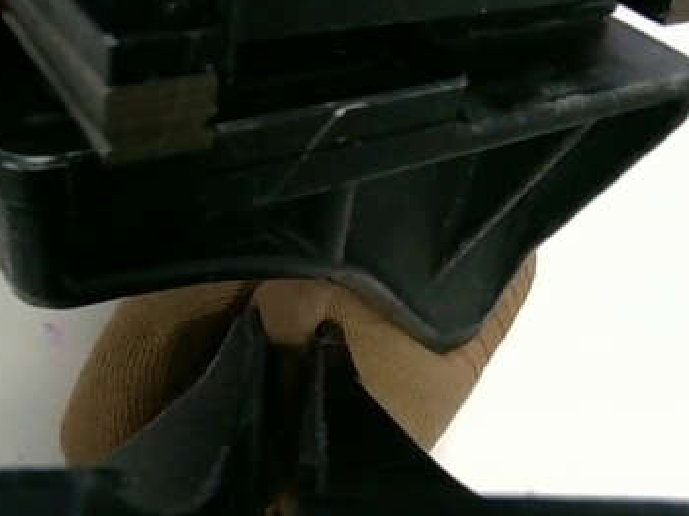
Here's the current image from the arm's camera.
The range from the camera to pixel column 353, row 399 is 10.2 cm.
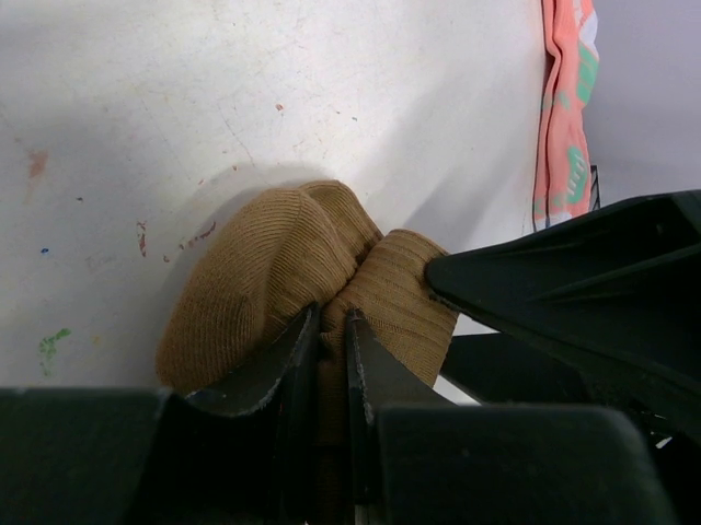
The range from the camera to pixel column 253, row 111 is 13.1 cm.
